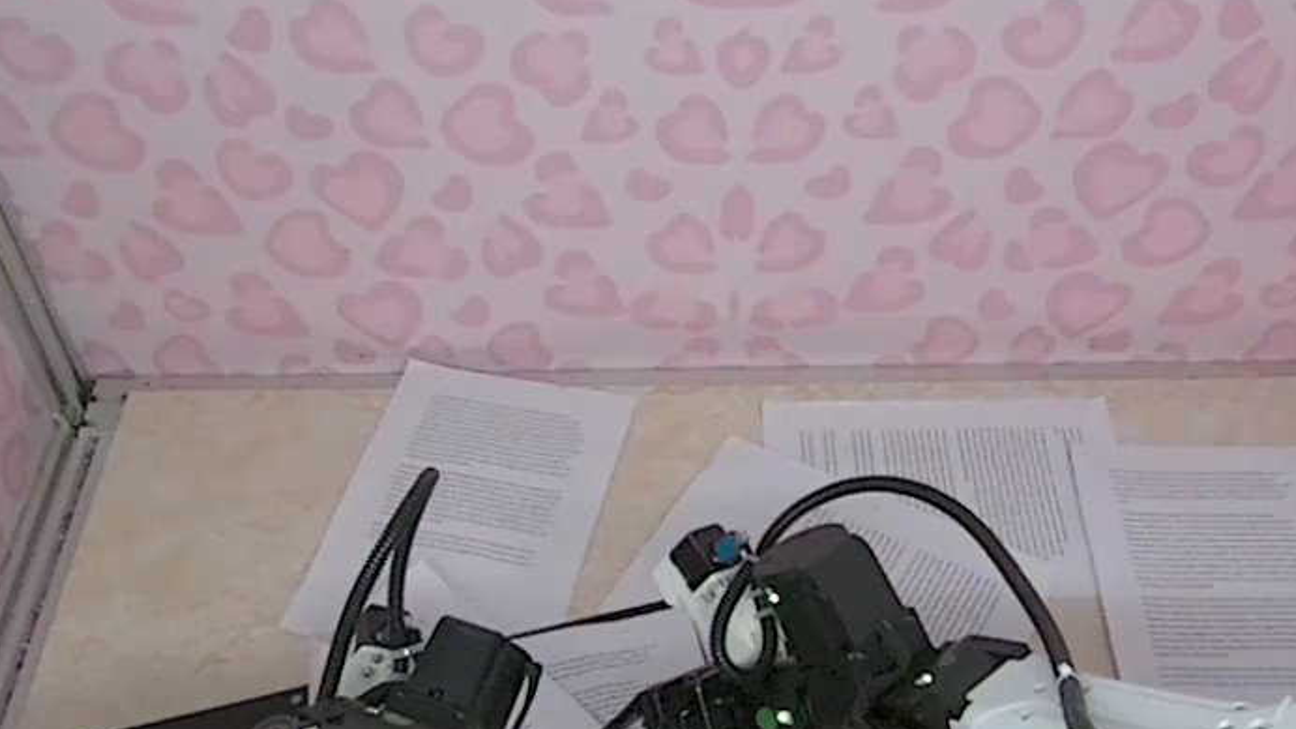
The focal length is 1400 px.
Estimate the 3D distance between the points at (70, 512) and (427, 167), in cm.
41.8
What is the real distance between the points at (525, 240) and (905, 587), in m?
0.420
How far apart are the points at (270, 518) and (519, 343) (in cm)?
26.5
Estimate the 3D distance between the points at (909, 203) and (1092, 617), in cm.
36.0
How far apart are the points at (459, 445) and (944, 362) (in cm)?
44.0
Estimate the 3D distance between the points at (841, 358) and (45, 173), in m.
0.678
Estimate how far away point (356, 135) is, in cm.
108.3
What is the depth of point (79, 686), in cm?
104.9
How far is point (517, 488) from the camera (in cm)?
116.2
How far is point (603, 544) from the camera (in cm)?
112.3
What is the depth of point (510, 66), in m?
1.041
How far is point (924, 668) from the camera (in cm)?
72.5
